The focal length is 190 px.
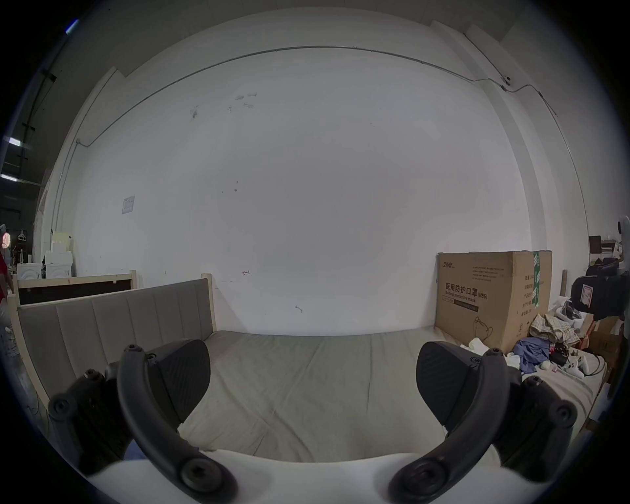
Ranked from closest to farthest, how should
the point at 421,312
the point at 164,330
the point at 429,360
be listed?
the point at 429,360 → the point at 164,330 → the point at 421,312

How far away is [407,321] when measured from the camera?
42.86 inches

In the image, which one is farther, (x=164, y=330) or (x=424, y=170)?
(x=424, y=170)

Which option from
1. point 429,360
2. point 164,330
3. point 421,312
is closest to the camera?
point 429,360

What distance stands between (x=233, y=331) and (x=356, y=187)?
1.251 m

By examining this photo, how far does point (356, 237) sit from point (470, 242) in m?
0.907

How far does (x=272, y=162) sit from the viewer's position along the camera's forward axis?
1.142 m

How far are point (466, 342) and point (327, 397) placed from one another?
2.627 feet

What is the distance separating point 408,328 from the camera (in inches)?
42.78

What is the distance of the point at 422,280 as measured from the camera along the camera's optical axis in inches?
43.01

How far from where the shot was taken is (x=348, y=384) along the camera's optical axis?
584 millimetres

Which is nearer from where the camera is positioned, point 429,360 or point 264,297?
point 429,360

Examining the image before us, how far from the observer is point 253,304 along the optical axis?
3.694 feet

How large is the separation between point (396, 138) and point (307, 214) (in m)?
0.870

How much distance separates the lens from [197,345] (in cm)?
7.1

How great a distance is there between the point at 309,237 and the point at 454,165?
1.258 meters

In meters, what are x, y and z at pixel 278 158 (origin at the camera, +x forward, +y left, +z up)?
(1.141, 0.249, 0.638)

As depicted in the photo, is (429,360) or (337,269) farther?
(337,269)

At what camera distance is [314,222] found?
112.5 centimetres

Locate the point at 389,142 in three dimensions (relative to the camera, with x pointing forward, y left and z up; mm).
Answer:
(1112, -529, 782)

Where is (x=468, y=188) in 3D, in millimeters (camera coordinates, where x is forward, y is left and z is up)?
(1074, -1188, 503)

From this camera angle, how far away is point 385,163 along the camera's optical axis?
111.1cm

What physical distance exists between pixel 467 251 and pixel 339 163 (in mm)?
1123
